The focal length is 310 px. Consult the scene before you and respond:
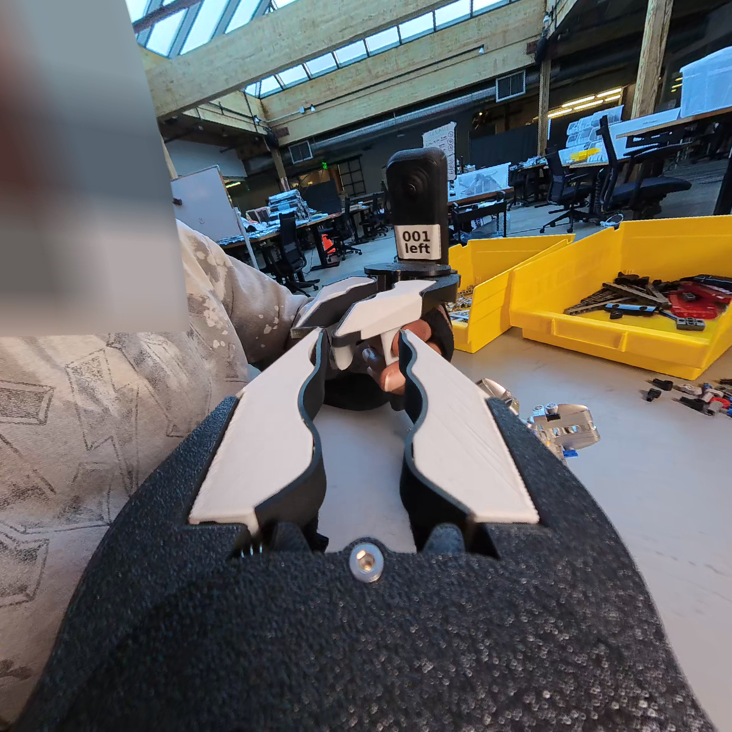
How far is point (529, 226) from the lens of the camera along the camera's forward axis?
433.7 centimetres

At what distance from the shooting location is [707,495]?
21.3cm

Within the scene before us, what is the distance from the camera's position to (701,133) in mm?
2350

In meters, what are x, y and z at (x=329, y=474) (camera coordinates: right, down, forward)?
(-0.036, 0.108, 0.306)

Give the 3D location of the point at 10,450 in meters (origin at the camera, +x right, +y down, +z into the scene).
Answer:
(-0.211, 0.050, 0.183)

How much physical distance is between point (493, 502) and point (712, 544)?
236 millimetres

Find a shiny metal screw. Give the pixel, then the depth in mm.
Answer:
(366, 562), 53 mm

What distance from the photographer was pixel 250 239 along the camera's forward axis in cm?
318.3

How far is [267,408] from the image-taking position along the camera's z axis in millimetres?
90

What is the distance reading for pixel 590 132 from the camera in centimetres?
374.1

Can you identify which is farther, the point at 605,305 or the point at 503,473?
the point at 605,305

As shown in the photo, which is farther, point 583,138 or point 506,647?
point 583,138

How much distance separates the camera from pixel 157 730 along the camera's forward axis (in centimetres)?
3.6

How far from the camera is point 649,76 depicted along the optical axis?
3.63 meters

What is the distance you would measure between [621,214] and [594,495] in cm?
442.9

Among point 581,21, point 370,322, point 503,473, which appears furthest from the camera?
point 581,21

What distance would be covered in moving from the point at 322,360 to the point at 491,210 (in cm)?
277.5

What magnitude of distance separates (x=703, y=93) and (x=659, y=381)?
3474 millimetres
